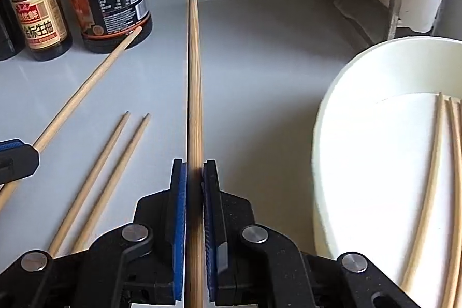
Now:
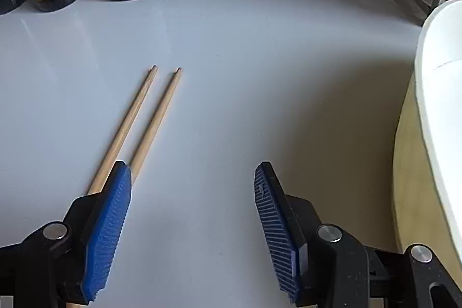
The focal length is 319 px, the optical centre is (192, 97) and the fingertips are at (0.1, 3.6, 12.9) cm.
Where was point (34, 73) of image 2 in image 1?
[29, 114]
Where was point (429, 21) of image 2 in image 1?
[352, 62]
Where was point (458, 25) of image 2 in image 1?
[391, 64]
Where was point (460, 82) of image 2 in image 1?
[398, 114]
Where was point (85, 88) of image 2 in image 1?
[71, 129]
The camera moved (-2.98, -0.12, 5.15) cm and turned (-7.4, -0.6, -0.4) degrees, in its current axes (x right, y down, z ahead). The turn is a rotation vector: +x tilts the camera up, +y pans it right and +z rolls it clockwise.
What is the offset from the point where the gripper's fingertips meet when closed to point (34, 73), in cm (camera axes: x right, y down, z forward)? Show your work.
Match in image 1: (29, 114)
Lens distortion: too large to triangulate
Depth by eye ≈ 28.6 cm
Right of the camera ≈ -15.6 cm
Down from the camera ≈ -2.4 cm
From the fingertips = (right, down, depth) − fingertips = (-15.6, -2.4, 28.6) − (0.1, 3.6, 12.9) = (-15.7, -6.0, 15.7) cm
Between the fingers? no
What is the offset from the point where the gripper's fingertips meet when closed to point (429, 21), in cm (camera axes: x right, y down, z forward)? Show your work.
Match in image 1: (352, 62)
Lens distortion: too large to triangulate
Depth by eye ≈ 14.7 cm
Right of the camera ≈ 14.1 cm
Down from the camera ≈ -4.5 cm
From the fingertips = (right, down, depth) − fingertips = (14.1, -4.5, 14.7) − (0.1, 3.6, 12.9) = (14.0, -8.1, 1.8) cm
Between the fingers? no
